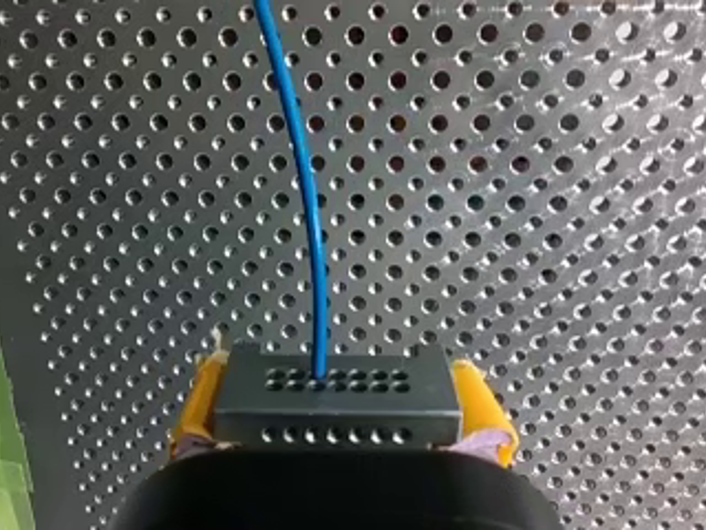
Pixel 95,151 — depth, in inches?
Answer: around 13.6 in
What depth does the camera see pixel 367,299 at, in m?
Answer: around 0.370 m
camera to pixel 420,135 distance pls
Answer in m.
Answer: around 0.329 m
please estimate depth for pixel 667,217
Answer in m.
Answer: around 0.336 m
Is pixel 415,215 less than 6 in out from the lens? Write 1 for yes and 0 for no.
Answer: 0
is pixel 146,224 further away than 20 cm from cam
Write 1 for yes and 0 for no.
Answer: 1
